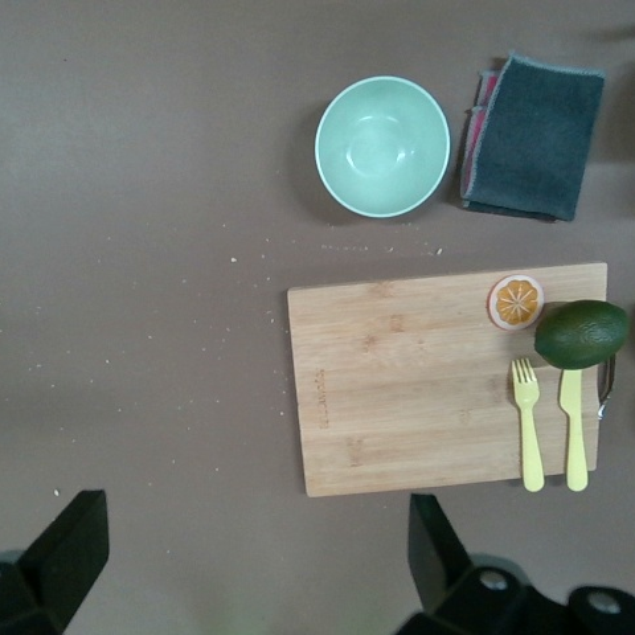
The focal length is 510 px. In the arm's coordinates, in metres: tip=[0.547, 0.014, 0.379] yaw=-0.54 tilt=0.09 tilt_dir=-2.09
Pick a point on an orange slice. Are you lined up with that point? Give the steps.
Orange slice: at (515, 300)
Where the gripper would land: (282, 301)
Error right in the picture ≈ 0.239 m
Error up in the picture ≈ 0.001 m
Picture right, in the arm's axes = (cos(yaw), sin(yaw)) = (cos(-0.54), sin(-0.54)) = (0.858, -0.514)
Picture up, in the arm's axes = (-sin(yaw), cos(yaw)) = (0.514, 0.858)
Move = error right × picture right + error up × picture up = 0.239 × (0.858, -0.514) + 0.001 × (0.514, 0.858) = (0.206, -0.122) m
Target = tip + move = (0.547, 0.014) + (0.206, -0.122) = (0.753, -0.108) m
Length of the move = √(0.206² + (-0.122)²) = 0.239 m
Lined up (within 0.02 m)? 0.239 ≥ 0.02, so no
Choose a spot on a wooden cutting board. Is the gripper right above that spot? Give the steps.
Wooden cutting board: at (406, 406)
Where the gripper would land: (282, 301)
Error right in the picture ≈ 0.133 m
Error up in the picture ≈ -0.114 m
Picture right, in the arm's axes = (cos(yaw), sin(yaw)) = (cos(-0.54), sin(-0.54)) = (0.858, -0.514)
Picture up, in the arm's axes = (-sin(yaw), cos(yaw)) = (0.514, 0.858)
Move = error right × picture right + error up × picture up = 0.133 × (0.858, -0.514) + (-0.114) × (0.514, 0.858) = (0.056, -0.166) m
Target = tip + move = (0.547, 0.014) + (0.056, -0.166) = (0.603, -0.152) m
Length of the move = √(0.056² + (-0.166)²) = 0.175 m
Lined up (within 0.02 m)? 0.175 ≥ 0.02, so no
